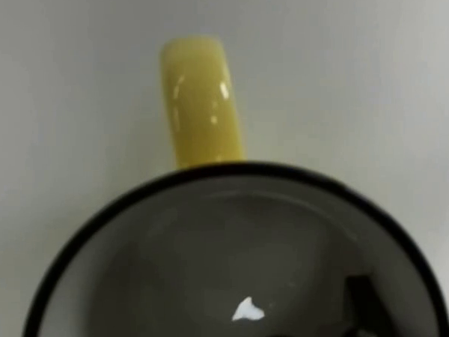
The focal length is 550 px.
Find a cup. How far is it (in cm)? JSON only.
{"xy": [209, 263], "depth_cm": 18.4}
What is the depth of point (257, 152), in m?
0.19
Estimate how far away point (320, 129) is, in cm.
19.4
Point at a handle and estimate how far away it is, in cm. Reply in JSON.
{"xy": [195, 74], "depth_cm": 17.5}
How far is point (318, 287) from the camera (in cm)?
18.3
